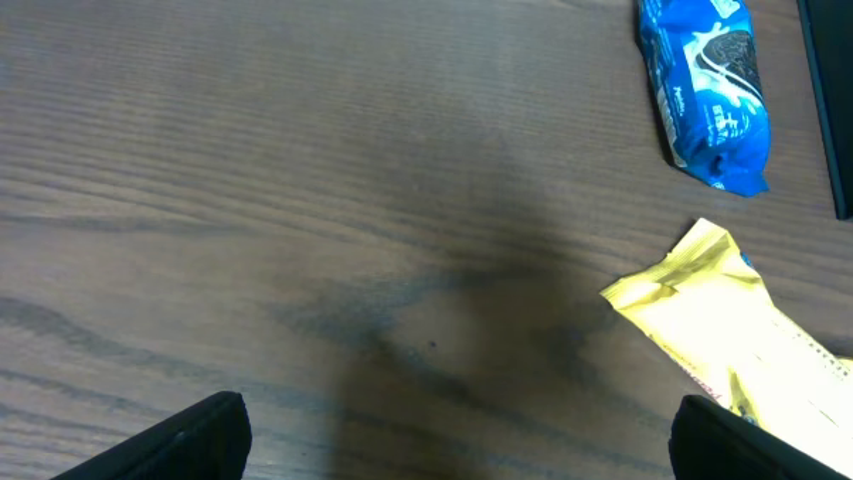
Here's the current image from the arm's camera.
Is the blue Oreo pack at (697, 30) higher or lower than the gripper's aim point in the wrist camera, and by what distance? A rough figure will do. Don't use digits.
Up seven centimetres
Say whether the arm needs to shift left or right to align with the yellow packet.
Right
How far does the hand need to go straight ahead to be even with the yellow packet? A rough figure will do. Don't use digits.
Six centimetres
so is the blue Oreo pack left of the tool tip or what
No
How far ahead along the tool axis is the blue Oreo pack from the TCP? A rough figure will do. Don't use digits.
Nineteen centimetres
